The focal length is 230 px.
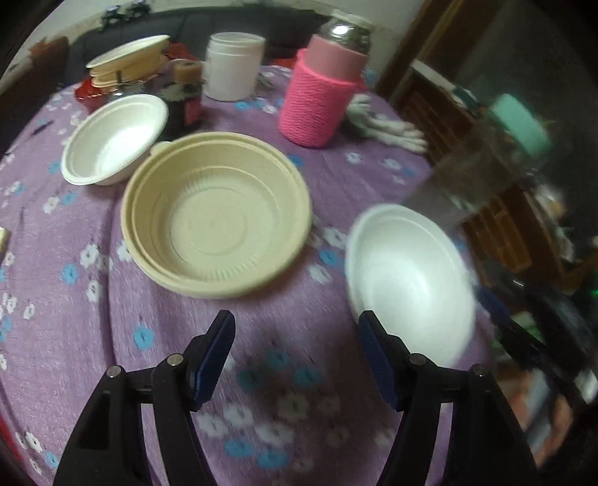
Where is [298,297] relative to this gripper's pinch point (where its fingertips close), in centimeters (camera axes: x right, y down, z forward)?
(0.3, 0.2, 5.5)

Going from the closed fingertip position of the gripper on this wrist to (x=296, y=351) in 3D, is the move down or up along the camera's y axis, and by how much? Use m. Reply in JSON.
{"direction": "down", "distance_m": 0.041}

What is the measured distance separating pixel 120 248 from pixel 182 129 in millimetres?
165

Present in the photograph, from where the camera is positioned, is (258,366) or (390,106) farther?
(390,106)

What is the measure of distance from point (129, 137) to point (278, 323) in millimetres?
262

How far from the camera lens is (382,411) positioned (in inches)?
6.14

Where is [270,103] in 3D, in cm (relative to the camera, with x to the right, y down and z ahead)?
(-4.0, -24.0, 31.3)

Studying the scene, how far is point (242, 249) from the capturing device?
19.2cm

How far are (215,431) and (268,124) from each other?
0.347 metres

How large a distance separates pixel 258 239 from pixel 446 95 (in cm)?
109.0

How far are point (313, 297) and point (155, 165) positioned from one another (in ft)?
0.571

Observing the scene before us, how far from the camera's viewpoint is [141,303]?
0.477 feet

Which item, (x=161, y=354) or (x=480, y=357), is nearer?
(x=161, y=354)

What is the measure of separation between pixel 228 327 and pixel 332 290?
0.114 metres

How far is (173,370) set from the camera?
0.066 meters

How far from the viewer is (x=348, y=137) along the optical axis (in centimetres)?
31.8

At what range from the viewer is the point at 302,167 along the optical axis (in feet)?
0.848

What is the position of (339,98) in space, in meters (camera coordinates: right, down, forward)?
(0.050, -0.173, 0.211)

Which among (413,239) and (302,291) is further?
(413,239)

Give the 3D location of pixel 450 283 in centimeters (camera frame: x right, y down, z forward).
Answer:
(15.9, 3.2, 19.5)

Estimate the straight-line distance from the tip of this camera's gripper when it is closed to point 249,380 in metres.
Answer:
0.069

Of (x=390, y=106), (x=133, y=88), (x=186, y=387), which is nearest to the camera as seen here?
(x=186, y=387)

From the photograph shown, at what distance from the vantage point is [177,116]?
21.0 cm

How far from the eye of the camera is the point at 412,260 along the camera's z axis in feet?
0.737

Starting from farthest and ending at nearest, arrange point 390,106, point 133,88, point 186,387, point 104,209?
point 390,106 → point 133,88 → point 104,209 → point 186,387

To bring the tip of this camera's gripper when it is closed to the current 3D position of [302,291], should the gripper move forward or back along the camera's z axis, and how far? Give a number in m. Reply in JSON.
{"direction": "forward", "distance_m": 0.058}

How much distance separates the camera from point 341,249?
21.9 cm
